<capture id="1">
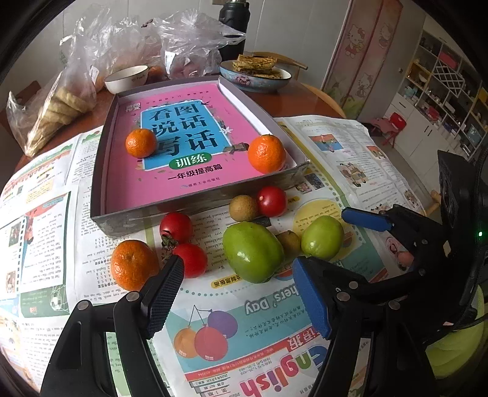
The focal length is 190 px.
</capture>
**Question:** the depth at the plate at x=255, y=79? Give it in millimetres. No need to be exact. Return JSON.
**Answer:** {"value_mm": 334}

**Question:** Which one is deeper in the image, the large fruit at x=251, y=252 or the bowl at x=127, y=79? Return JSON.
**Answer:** {"value": "bowl"}

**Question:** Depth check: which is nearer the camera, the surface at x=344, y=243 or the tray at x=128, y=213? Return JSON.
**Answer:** {"value": "tray at x=128, y=213"}

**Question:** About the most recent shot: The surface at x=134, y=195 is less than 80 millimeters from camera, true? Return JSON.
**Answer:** {"value": false}

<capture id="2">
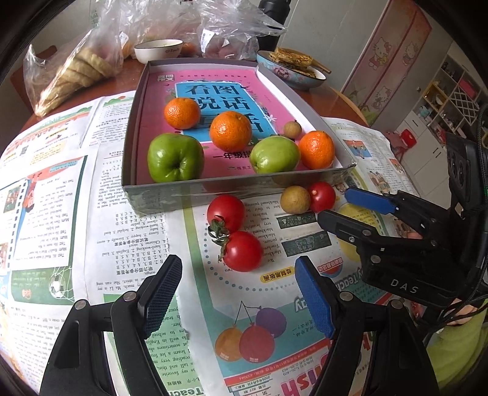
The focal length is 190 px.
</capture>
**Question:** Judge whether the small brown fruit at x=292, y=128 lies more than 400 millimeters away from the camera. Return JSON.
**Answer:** {"value": false}

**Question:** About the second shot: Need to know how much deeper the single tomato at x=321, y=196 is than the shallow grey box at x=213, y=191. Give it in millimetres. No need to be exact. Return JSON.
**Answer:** {"value_mm": 24}

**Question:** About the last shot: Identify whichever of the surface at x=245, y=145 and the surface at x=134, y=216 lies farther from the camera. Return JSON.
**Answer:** {"value": "surface at x=245, y=145"}

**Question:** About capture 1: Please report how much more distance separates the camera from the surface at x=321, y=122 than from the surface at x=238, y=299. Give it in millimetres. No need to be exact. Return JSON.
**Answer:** {"value_mm": 187}

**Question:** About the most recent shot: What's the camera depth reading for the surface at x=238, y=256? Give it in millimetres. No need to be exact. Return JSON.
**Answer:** {"value_mm": 120}

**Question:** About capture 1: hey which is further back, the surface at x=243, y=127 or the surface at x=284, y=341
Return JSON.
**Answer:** {"value": "surface at x=243, y=127"}

